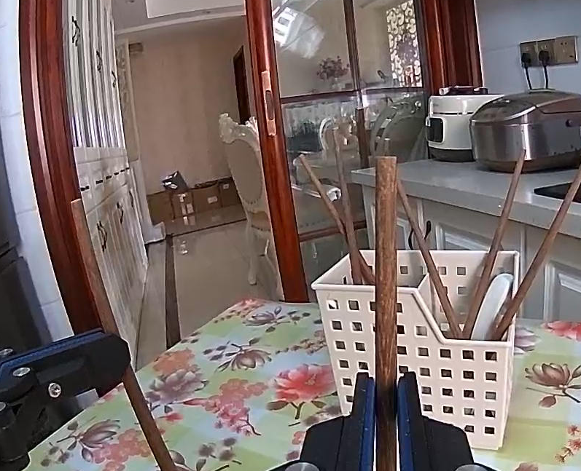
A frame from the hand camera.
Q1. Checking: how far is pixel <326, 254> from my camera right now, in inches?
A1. 67.1

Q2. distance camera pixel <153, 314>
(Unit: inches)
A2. 111.6

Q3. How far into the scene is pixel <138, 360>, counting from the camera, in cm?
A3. 221.6

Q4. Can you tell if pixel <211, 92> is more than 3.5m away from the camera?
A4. Yes.

